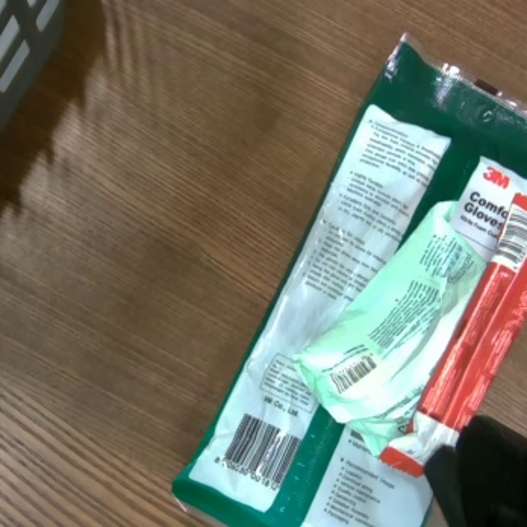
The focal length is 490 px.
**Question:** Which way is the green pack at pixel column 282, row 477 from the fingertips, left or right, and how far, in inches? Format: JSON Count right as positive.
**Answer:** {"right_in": 1.8}

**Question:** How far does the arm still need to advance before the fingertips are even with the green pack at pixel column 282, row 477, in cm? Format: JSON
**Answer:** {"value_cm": 12.2}

